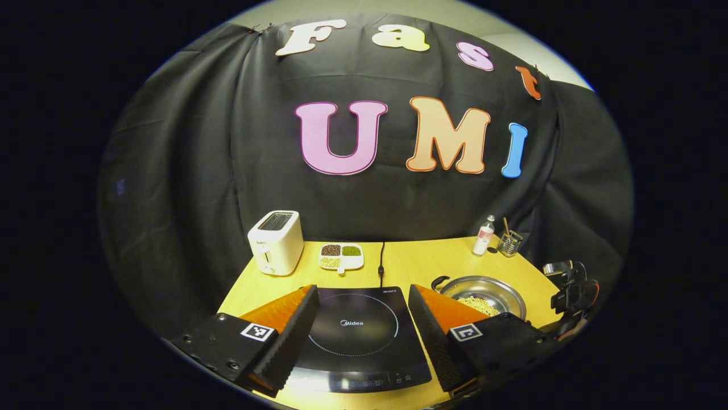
- the camera and the white toaster near [276, 242] less than 100 centimeters apart? Answer yes or no.
= yes
- So is the cooktop near [355, 336] further from the camera than 17 centimeters, would you say? Answer yes or no.
= yes
- How far does the point at [380, 137] lie from the point of view of this shot, in cm? No need to be exact. Digits only.
= 53
- How far back from the lens is the point at [361, 104], in cm? No need to be exact. Digits only.
= 48
- What distance is the pot near [503, 286] from the camera at, in cm? No need to be exact. Digits only.
= 37
